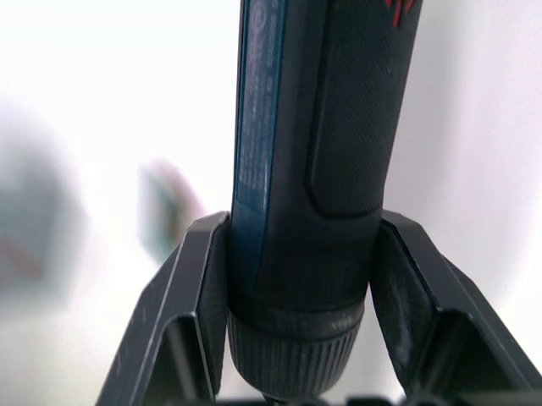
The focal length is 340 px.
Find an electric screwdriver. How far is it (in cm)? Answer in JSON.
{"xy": [324, 63], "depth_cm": 6.0}
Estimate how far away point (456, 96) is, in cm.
13.2
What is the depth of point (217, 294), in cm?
7.2
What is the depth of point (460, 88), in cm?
13.2
